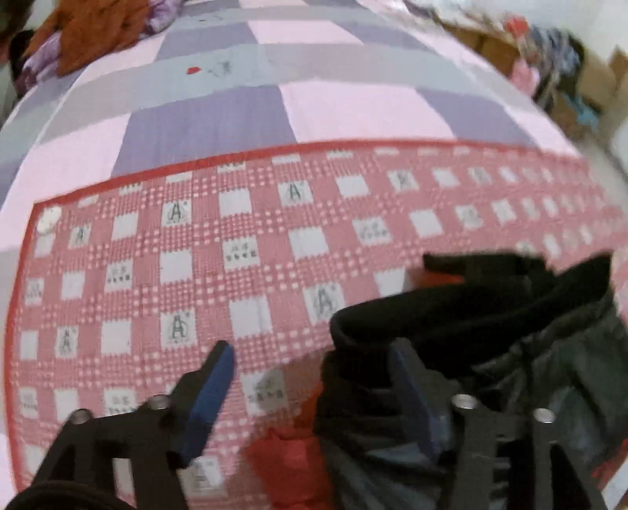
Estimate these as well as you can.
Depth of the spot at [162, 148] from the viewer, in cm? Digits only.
28.9
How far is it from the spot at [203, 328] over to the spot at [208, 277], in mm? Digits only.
50
